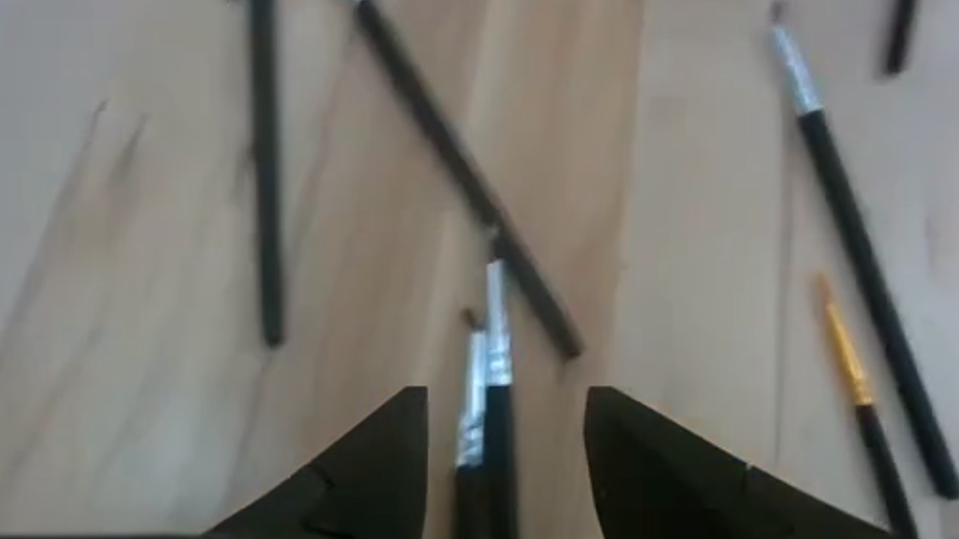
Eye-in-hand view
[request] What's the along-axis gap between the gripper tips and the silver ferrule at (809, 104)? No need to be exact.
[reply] Close to 9cm.
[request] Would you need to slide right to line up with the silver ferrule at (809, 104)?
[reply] Yes.
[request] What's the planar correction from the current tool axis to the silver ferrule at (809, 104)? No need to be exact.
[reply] The gripper should go 9cm to the right and 5cm up.
